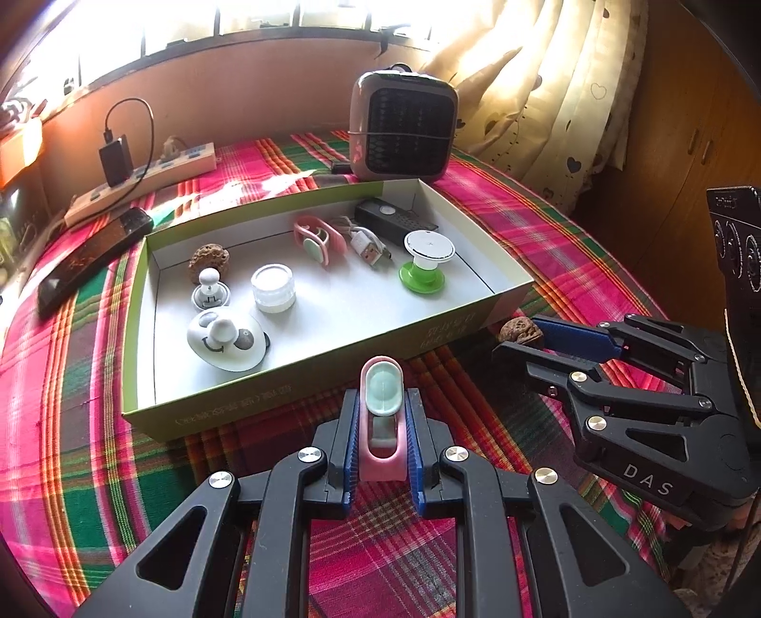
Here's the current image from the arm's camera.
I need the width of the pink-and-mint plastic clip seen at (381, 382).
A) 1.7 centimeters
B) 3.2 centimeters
A
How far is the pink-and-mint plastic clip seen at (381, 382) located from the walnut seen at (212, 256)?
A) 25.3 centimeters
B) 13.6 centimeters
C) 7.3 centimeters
B
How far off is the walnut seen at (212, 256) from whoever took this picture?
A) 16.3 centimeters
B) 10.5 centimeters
A
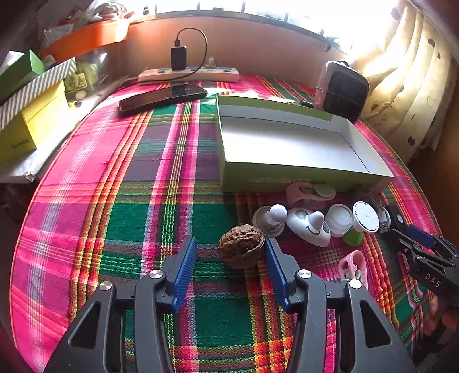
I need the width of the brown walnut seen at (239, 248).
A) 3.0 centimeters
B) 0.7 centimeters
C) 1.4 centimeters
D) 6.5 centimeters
A
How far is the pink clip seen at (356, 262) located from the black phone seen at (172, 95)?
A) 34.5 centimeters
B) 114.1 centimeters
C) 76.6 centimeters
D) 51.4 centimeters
A
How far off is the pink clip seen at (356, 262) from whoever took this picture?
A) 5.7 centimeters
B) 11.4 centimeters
B
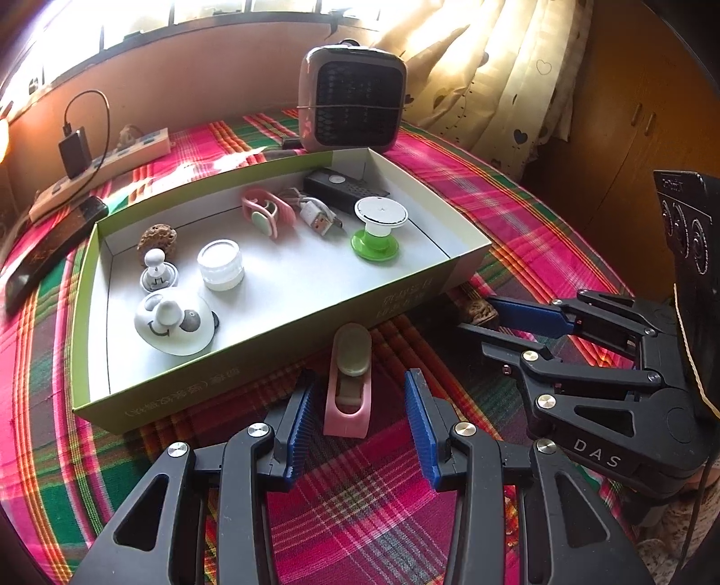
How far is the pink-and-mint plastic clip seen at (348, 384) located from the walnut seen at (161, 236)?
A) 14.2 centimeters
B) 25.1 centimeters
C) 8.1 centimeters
A
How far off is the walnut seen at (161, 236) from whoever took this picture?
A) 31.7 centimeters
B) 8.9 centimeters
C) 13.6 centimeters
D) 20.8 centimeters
C
